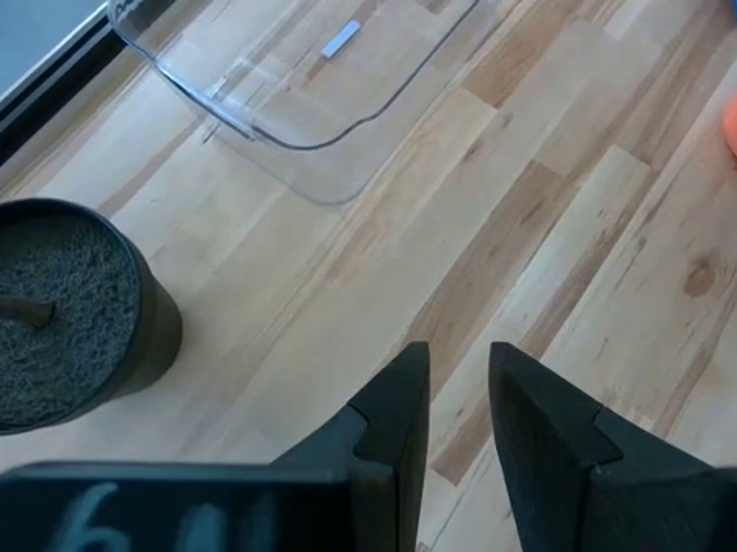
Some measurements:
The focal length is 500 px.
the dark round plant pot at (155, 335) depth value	0.302m.
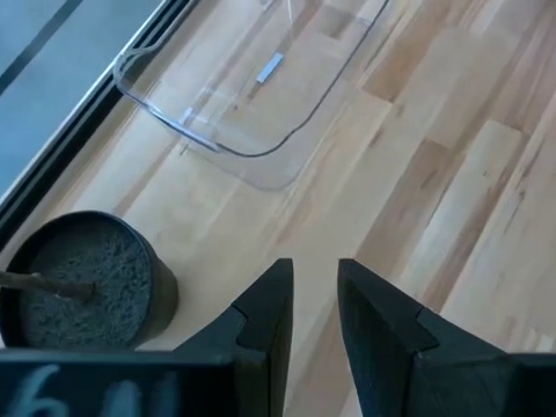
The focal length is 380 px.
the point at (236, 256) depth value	0.365m.
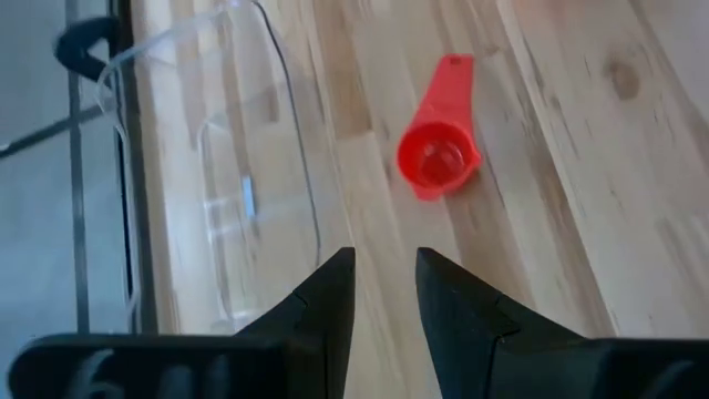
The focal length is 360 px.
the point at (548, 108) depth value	0.287m.
